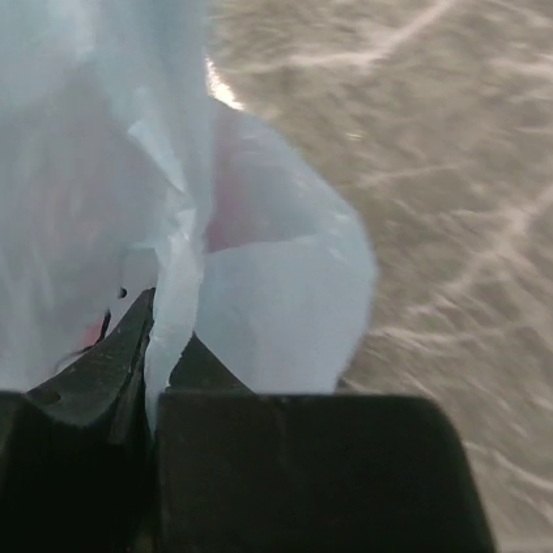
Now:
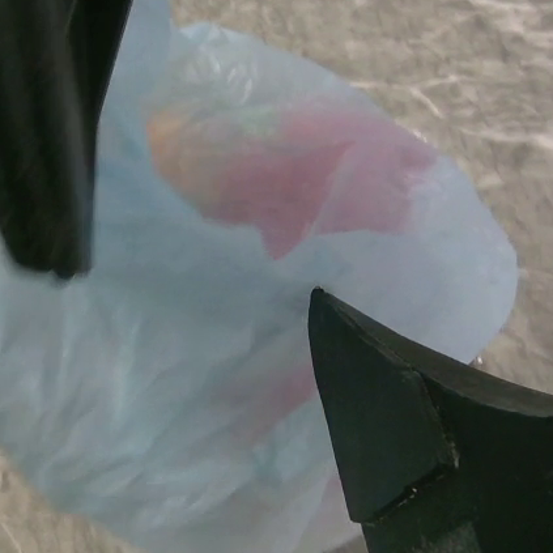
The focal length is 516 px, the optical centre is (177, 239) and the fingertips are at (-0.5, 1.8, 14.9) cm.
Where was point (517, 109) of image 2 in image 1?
[268, 35]
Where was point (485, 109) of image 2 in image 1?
[240, 43]
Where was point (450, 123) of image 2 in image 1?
[215, 66]
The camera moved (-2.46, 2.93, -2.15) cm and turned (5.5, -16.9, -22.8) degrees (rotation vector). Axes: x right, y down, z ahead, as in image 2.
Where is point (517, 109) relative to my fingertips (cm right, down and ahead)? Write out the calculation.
In image 1: (268, 35)
Lens distortion: small
With the camera's turn undone = (268, 35) rotated by (-5.5, 16.9, 22.8) degrees = (502, 155)
Shift in y = 155 − 109 = 46 px
Pixels from centre = 155 − 239 = -84 px
Depth = (focal length × move down − pixels from centre × move ahead) / shift = (516 × 2.93 − (-84) × (-2.15)) / 46 = (1511.88 − 180.6) / 46 = 1331.28 / 46 = 28.9 cm
Right of the camera ≈ 19.3 cm
Down from the camera ≈ -7.4 cm
Offset = (right, down, depth) − fingertips = (19.3, -7.4, 28.9) − (-0.5, 1.8, 14.9) = (19.8, -9.2, 14.0) cm
Between the fingers? no
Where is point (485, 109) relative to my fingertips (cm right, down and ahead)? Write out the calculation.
In image 1: (240, 43)
Lens distortion: small
With the camera's turn undone = (240, 43) rotated by (-5.5, 16.9, 22.8) degrees = (467, 153)
Shift in y = 153 − 109 = 44 px
Pixels from centre = 153 − 239 = -86 px
Depth = (focal length × move down − pixels from centre × move ahead) / shift = (516 × 2.93 − (-86) × (-2.15)) / 44 = (1511.88 − 184.9) / 44 = 1326.98 / 44 = 30.2 cm
Right of the camera ≈ 18.3 cm
Down from the camera ≈ -7.8 cm
Offset = (right, down, depth) − fingertips = (18.3, -7.8, 30.2) − (-0.5, 1.8, 14.9) = (18.8, -9.6, 15.3) cm
Between the fingers? no
